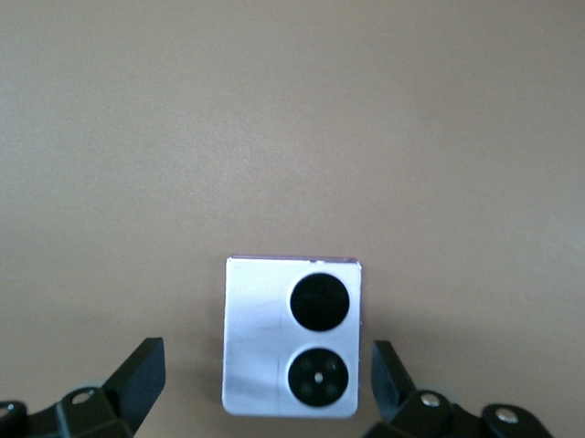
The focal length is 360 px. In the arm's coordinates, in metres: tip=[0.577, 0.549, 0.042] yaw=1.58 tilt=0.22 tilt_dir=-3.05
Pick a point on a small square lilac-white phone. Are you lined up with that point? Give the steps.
Small square lilac-white phone: pixel (292, 338)
Going straight down, the gripper lands at: (275, 337)
Gap right in the image ≈ 0.009 m
Gap up in the image ≈ -0.001 m
Image right, in the arm's axes = (cos(yaw), sin(yaw)) = (cos(1.58), sin(1.58)) = (-0.009, 1.000)
Image up, in the arm's axes = (-sin(yaw), cos(yaw)) = (-1.000, -0.009)
Move = gap right × image right + gap up × image up = 0.009 × (-0.009, 1.000) + (-0.001) × (-1.000, -0.009) = (0.001, 0.009) m
New position = tip + move = (0.577, 0.549) + (0.001, 0.009) = (0.578, 0.558) m
Length of the move = √(0.001² + 0.009²) = 0.009 m
Lined up (within 0.02 m)? 0.009 < 0.02, so yes
